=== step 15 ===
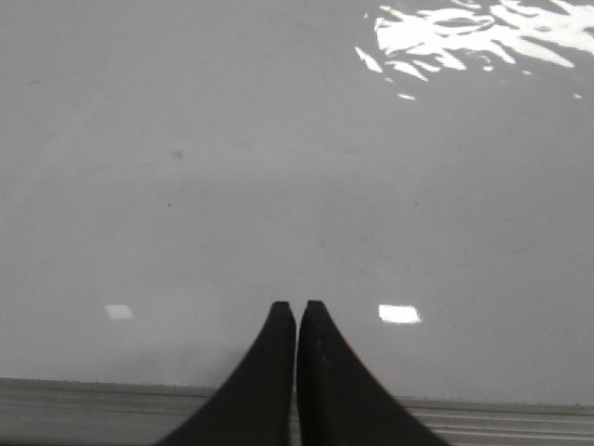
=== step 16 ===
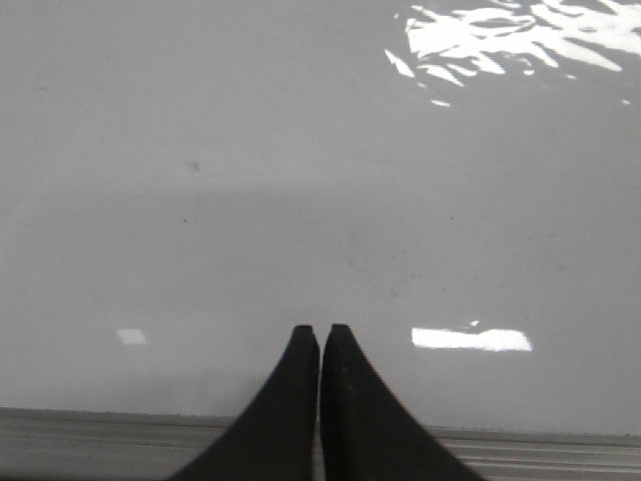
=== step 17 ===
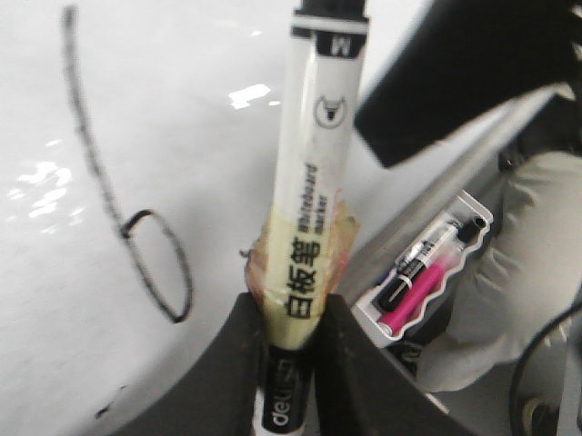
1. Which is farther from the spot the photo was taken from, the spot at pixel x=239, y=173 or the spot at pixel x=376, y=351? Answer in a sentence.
That's the spot at pixel x=239, y=173.
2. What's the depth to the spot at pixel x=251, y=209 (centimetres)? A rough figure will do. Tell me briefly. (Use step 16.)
Estimated at 18 centimetres.
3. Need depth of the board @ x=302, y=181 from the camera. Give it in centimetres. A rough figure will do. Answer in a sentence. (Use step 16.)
The camera is 18 centimetres from the board @ x=302, y=181.
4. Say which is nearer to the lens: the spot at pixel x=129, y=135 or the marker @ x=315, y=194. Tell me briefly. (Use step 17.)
Should be the marker @ x=315, y=194.
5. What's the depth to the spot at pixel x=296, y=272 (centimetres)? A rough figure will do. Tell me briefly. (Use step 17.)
Roughly 10 centimetres from the viewpoint.
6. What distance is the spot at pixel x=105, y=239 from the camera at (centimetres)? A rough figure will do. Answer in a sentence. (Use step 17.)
The depth is 16 centimetres.
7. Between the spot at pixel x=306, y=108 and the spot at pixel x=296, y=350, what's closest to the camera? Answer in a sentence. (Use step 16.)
The spot at pixel x=296, y=350 is nearer the lens.
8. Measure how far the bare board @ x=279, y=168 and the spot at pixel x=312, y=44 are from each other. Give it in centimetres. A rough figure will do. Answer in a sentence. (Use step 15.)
It comes to 5 centimetres.
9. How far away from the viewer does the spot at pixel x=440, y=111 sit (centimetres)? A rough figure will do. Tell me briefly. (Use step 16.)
Maybe 18 centimetres.
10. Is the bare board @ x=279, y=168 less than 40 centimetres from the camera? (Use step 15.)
Yes
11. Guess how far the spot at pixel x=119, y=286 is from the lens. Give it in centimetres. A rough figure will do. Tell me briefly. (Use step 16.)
17 centimetres, roughly.
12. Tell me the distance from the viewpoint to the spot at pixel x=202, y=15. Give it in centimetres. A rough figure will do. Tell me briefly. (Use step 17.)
Roughly 18 centimetres from the viewpoint.
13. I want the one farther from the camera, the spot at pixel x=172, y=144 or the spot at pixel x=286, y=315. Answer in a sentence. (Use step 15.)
The spot at pixel x=172, y=144, it's more distant.
